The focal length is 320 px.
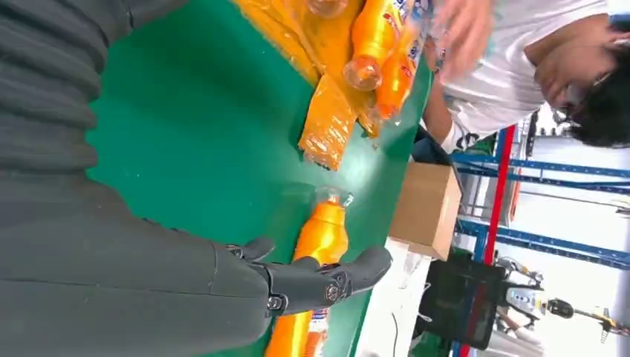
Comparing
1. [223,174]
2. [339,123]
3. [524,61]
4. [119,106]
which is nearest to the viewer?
[119,106]

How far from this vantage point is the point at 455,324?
1753mm

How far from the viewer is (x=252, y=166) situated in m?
0.402

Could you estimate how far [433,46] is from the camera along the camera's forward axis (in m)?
0.836

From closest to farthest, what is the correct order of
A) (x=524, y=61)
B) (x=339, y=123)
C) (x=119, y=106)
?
(x=119, y=106) < (x=339, y=123) < (x=524, y=61)

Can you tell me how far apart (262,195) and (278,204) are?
0.122ft

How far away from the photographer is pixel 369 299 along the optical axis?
0.783m

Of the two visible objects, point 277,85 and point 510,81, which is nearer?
point 277,85

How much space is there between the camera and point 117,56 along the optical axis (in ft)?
0.843

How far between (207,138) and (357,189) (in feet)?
1.187

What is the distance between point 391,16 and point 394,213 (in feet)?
1.563

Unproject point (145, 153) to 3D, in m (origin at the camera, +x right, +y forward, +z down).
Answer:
(-0.153, 0.287, -0.025)

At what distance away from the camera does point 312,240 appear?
461 mm

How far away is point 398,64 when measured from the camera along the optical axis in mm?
563

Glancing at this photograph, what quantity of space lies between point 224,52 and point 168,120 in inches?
3.95

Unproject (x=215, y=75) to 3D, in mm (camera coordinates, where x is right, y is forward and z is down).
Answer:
(-106, 338, -111)

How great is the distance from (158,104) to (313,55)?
242 mm

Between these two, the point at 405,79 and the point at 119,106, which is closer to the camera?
the point at 119,106

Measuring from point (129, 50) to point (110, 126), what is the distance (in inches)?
2.56

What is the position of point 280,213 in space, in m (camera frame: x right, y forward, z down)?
(-0.050, 0.462, 0.046)

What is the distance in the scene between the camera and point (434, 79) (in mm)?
878

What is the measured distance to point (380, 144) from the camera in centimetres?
69.1

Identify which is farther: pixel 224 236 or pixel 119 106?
pixel 224 236
